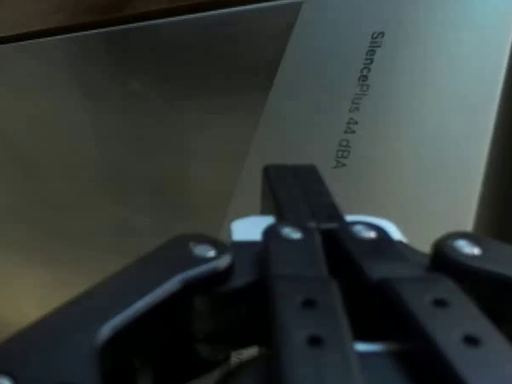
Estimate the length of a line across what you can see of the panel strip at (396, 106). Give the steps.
Actual span ≈ 8.9 cm
Edges: (269, 98), (500, 113)
Apparent span = sqrt((500 - 269)^2 + (113 - 98)^2) = 231 px
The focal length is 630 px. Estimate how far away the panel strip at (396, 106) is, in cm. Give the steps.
Distance from the camera = focal length * actual span / apparent span = 630 * 8.9 / 231 = 24.3 cm
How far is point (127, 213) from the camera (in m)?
0.310
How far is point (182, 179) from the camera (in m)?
0.294
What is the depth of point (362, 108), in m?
0.240
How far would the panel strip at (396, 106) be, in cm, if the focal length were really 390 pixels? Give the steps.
Distance from the camera = focal length * actual span / apparent span = 390 * 8.9 / 231 = 15.0 cm
